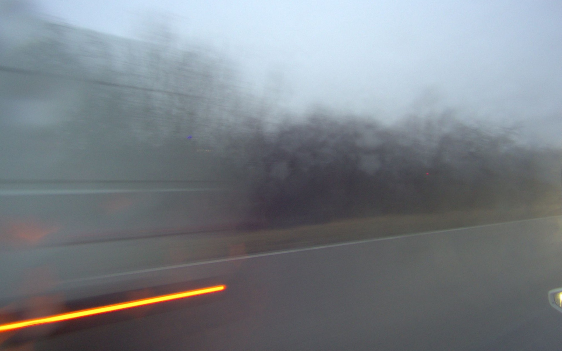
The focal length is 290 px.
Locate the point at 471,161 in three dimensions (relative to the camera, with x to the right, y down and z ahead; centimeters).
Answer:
(1258, -102, 1922)

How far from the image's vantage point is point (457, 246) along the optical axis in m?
6.53

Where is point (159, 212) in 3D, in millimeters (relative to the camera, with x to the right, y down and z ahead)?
(-863, 232, 2004)

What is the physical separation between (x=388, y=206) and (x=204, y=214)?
1301 cm

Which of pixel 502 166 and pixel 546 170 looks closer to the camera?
pixel 502 166

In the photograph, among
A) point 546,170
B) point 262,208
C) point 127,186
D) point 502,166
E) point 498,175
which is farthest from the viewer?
point 546,170

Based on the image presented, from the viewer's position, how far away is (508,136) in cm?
2144

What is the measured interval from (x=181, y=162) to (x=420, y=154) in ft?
55.2

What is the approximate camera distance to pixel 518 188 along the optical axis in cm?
2112

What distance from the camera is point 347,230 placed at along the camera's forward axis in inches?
319

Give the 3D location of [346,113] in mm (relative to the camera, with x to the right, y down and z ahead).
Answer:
(2947, -2881, 13411)

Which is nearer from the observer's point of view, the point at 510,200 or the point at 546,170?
the point at 510,200

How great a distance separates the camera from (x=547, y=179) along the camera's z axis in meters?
23.4

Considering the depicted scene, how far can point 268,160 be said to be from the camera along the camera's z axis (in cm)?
249

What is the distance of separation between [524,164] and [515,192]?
337cm

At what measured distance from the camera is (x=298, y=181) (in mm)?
2596

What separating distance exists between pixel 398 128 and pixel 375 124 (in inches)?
85.6

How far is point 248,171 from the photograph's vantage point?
2380mm

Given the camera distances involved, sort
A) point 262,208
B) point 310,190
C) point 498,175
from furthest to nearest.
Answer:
point 498,175 > point 310,190 > point 262,208

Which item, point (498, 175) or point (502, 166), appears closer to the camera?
point (498, 175)

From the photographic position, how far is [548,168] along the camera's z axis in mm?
24441

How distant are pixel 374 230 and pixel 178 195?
23.1 feet

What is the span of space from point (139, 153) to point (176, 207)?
1.42 feet
